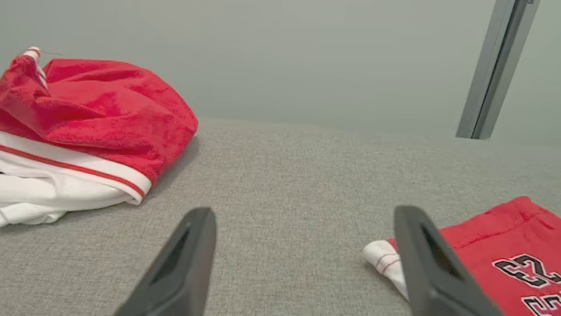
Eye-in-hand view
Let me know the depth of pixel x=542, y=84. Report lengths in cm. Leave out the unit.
69.1
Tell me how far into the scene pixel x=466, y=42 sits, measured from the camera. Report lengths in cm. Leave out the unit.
65.9
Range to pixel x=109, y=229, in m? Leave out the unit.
0.286
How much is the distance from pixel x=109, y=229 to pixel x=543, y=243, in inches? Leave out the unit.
10.6
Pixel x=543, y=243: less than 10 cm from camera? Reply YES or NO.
NO
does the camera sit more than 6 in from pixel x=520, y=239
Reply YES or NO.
YES
